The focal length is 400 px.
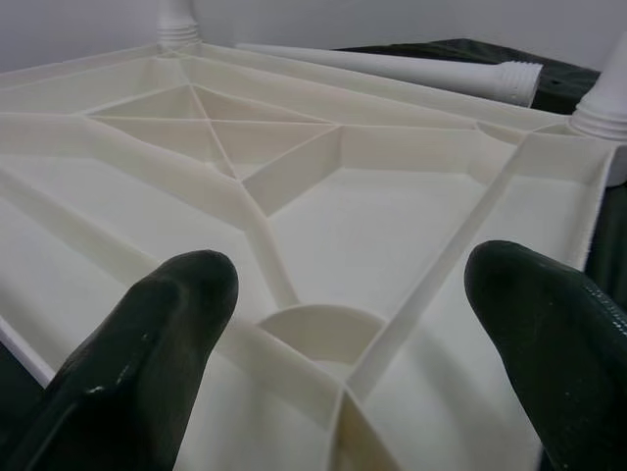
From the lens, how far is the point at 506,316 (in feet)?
0.270

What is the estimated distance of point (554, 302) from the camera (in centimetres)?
7.0

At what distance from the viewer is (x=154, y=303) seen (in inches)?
2.71

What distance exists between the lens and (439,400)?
125 mm

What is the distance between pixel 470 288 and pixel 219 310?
6.2cm

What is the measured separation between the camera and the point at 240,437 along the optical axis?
116 mm

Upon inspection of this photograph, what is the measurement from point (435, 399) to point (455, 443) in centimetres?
1.4

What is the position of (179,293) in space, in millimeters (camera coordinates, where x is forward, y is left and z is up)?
(72, 26, -11)

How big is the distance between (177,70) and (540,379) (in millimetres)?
515

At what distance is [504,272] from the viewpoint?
0.282ft

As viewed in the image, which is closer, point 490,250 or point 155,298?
point 155,298

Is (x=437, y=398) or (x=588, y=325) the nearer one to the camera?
(x=588, y=325)

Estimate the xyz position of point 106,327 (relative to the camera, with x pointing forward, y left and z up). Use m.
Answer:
(0.064, 0.035, -0.016)

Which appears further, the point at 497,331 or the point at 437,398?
the point at 437,398

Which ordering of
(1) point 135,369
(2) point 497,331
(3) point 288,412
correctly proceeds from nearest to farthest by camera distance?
1. (1) point 135,369
2. (2) point 497,331
3. (3) point 288,412

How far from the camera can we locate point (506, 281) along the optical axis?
0.278ft

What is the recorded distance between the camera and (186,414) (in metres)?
0.077

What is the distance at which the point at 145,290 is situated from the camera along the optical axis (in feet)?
0.241

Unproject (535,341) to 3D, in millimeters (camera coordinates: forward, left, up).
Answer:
(73, -42, -21)

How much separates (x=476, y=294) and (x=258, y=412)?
3.00 inches

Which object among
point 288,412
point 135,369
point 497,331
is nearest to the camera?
point 135,369

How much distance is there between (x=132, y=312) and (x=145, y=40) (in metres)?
0.543
